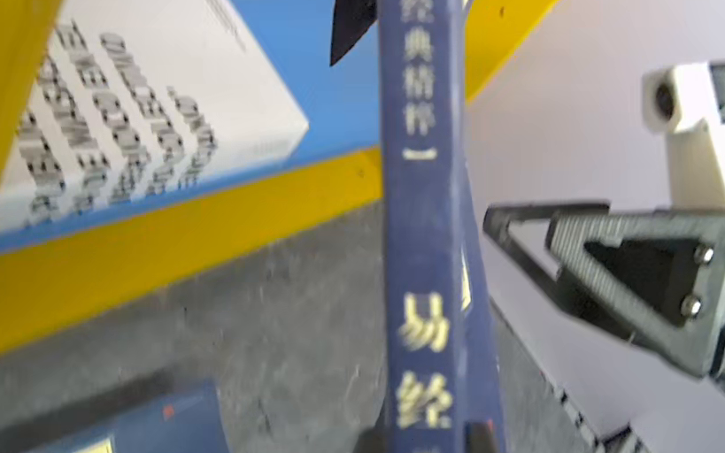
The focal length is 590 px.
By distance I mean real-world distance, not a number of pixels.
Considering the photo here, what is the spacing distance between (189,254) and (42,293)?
0.397 feet

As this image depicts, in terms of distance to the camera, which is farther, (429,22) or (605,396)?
(605,396)

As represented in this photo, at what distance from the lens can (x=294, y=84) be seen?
55.7cm

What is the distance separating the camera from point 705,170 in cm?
29.2

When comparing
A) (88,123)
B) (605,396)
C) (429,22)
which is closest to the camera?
(429,22)

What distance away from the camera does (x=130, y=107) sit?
0.379 meters

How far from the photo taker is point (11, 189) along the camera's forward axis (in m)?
0.314

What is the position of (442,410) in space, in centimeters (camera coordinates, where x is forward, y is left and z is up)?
(6.6, -0.9, -1.7)

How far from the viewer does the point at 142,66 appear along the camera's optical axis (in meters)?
0.401

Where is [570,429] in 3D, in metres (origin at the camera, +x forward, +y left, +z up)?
(0.729, -0.249, -0.218)

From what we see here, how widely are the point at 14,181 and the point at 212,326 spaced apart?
25.8 centimetres

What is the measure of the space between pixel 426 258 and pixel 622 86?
28.61 inches

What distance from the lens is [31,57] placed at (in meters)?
0.242

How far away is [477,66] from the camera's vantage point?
0.646m

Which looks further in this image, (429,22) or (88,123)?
(88,123)

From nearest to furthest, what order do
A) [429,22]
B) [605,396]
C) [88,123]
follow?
[429,22]
[88,123]
[605,396]

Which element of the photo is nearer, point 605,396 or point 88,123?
point 88,123

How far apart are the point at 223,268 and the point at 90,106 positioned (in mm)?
249

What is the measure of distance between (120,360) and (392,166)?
1.582 feet

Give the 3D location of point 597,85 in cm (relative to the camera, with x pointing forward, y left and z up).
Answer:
(71.6, -29.9, 16.8)

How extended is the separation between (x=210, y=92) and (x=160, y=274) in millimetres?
182

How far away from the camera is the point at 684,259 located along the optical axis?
0.820 ft

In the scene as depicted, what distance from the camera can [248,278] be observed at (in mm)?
595
